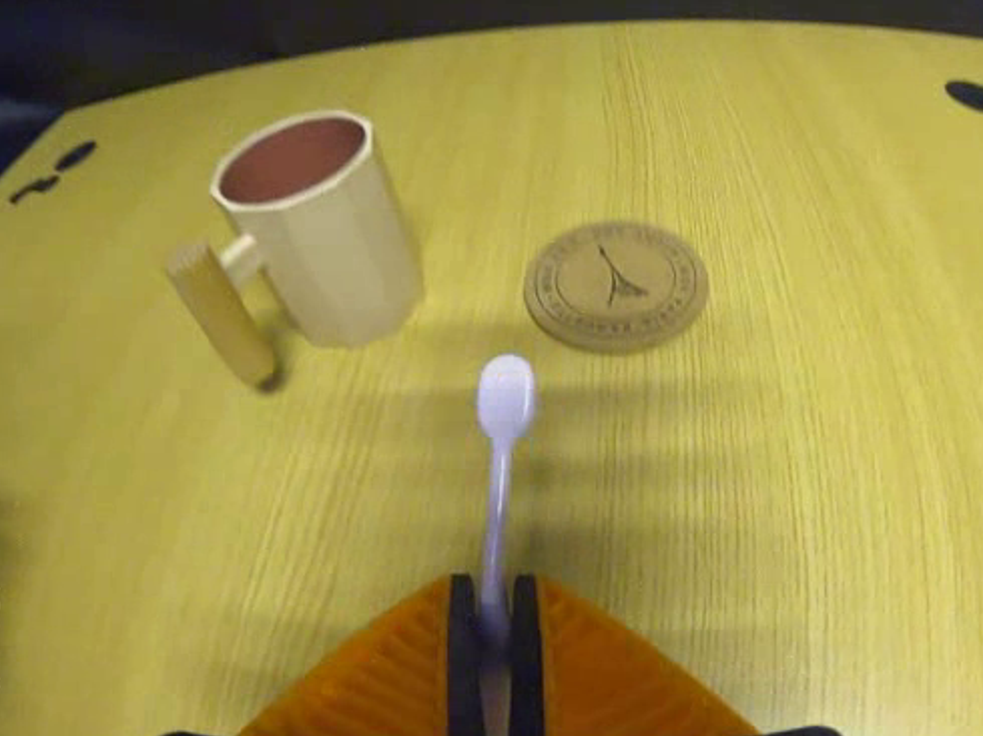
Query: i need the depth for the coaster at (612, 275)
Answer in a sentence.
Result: I'd say 30.4 cm.
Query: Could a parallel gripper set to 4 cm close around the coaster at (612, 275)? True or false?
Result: false
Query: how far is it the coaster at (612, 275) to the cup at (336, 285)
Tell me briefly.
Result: About 13.1 cm apart.
